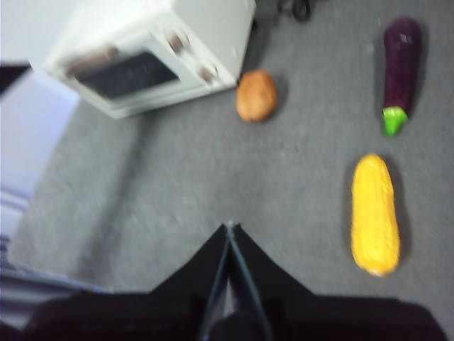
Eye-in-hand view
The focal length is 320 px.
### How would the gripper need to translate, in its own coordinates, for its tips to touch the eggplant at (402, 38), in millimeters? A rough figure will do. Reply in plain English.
The fingertips need to go 210 mm to the right, 79 mm up and 311 mm forward.

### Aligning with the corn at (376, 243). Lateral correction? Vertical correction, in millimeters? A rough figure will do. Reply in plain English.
143 mm to the right and 111 mm down to line up with the corn.

